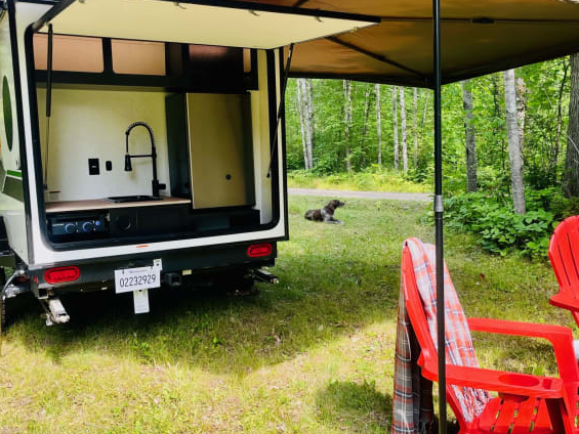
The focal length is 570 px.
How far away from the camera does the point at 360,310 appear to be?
5043 millimetres

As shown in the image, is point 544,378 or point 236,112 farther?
point 236,112

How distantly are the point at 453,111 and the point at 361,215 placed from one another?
3382 millimetres

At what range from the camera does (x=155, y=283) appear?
4201mm

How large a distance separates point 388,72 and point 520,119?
15.0 feet

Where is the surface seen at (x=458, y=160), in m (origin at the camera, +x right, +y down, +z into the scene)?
(4.63, -1.56, 15.35)

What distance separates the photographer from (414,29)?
15.6 feet

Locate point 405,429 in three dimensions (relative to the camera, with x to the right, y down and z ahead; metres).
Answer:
(0.56, 1.03, 2.74)

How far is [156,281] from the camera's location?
4.20 metres

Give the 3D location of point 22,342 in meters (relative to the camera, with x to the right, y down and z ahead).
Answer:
(-2.01, 0.95, 4.45)

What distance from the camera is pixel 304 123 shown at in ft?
74.1

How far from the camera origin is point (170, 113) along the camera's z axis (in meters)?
5.10

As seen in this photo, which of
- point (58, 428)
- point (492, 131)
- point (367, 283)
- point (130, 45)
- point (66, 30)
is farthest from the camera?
point (492, 131)

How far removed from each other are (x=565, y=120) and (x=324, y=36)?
617 centimetres

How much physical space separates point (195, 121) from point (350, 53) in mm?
1988

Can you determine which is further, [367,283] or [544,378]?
[367,283]

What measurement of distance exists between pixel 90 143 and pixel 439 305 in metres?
3.73

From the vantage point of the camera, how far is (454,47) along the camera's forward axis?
5.33 metres

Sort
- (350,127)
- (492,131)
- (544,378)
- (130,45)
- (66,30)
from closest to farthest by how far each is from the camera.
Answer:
(544,378) < (66,30) < (130,45) < (492,131) < (350,127)

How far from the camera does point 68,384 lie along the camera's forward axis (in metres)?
3.66

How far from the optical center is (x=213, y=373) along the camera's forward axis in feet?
12.4

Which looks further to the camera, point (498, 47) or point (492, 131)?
point (492, 131)

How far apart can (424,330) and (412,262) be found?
0.31 meters
